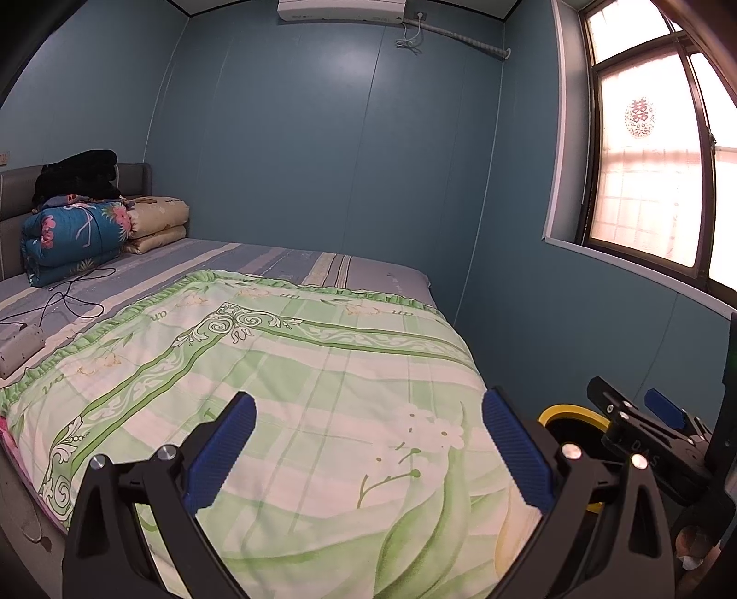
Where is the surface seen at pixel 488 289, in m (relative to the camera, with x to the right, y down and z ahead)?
(0.662, -0.135, 1.459)

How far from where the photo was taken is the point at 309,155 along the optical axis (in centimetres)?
159.4

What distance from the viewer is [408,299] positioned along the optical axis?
3.478ft

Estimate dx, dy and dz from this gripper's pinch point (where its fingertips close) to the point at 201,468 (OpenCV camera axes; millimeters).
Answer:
(-51, 13, -64)

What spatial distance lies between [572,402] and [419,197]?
57.10 inches

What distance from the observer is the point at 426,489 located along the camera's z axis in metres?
0.302

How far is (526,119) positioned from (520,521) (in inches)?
64.73

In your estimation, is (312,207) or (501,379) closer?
(501,379)

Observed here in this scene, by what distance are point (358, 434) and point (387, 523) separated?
15.8cm

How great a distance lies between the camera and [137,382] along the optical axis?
0.371 metres

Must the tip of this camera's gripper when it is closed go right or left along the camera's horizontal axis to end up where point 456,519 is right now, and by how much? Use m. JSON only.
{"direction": "right", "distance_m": 0.103}

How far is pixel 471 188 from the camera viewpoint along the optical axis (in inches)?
63.64

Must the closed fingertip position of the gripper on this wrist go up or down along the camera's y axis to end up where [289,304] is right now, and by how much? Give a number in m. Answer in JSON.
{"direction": "up", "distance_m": 0.062}

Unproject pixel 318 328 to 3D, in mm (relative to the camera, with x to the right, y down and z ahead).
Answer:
(-122, 37, 701)

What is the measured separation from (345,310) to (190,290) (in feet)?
1.656

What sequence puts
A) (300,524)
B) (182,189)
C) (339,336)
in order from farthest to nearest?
1. (182,189)
2. (339,336)
3. (300,524)

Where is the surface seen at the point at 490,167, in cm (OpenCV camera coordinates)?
(80.0, -95.2, 155.4)

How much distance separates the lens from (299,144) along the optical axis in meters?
1.568

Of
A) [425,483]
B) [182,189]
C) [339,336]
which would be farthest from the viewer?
[182,189]

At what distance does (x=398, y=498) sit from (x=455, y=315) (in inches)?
68.94

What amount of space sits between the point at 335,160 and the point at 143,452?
1780mm

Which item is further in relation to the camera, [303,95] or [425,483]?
[303,95]

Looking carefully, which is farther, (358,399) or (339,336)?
(339,336)

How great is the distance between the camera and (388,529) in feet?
0.797

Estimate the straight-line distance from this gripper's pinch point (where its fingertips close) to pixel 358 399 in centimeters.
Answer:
36.5

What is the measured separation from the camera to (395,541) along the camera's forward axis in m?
0.227

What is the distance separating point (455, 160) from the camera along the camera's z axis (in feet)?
5.113
